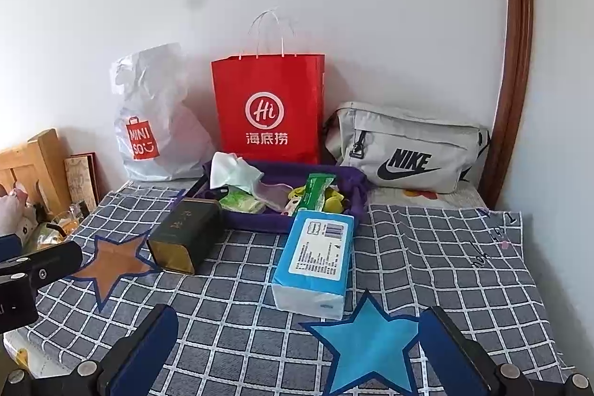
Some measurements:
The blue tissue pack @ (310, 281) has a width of 89 millimeters.
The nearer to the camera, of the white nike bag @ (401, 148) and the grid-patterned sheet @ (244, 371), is the grid-patterned sheet.
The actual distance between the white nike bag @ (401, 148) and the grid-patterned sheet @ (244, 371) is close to 514 millimeters.
